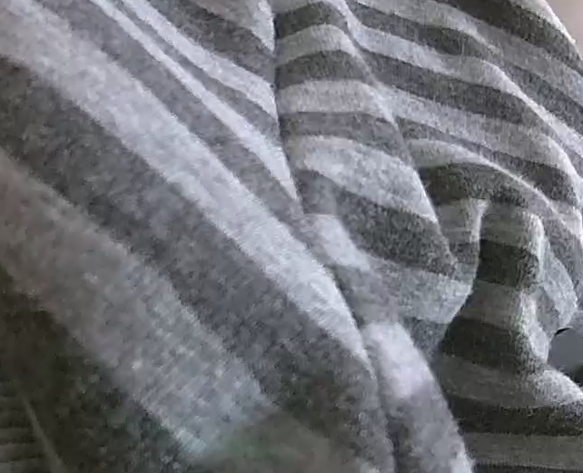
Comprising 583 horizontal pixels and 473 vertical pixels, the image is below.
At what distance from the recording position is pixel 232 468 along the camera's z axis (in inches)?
2.51

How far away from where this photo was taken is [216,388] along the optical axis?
0.219 ft

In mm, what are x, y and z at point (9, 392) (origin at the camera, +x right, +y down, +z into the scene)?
(-41, 22, 71)

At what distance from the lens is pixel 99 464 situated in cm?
6.3

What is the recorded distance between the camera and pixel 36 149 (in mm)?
70

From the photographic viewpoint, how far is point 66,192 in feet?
0.23

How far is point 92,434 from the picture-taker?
2.48 inches

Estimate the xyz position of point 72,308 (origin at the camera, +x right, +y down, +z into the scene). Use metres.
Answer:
(-0.027, 0.008, 0.065)

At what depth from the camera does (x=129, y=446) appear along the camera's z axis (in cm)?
6.3

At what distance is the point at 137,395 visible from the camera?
6.4cm

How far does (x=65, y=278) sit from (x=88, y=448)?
0.071 feet

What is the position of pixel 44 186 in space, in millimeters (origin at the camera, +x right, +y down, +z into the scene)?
(-33, -7, 69)

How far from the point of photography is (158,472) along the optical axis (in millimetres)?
63
